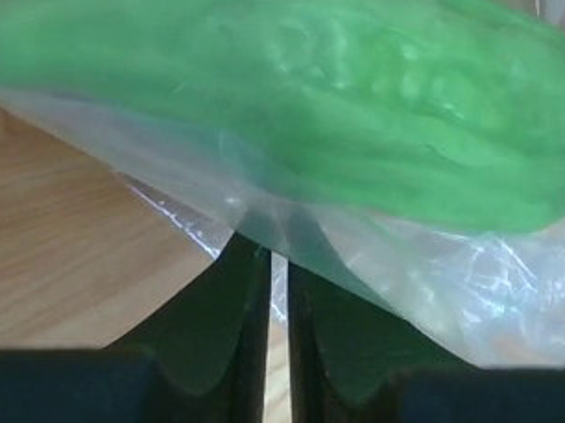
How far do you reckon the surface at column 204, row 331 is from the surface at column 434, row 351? Close to 1.0 in.
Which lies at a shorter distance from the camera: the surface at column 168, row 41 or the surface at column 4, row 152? The surface at column 168, row 41 sits closer.
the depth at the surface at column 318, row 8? 3.9 in, roughly.
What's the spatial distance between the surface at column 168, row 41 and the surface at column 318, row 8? Approximately 0.9 in.
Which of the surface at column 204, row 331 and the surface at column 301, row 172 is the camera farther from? My answer is the surface at column 301, row 172.
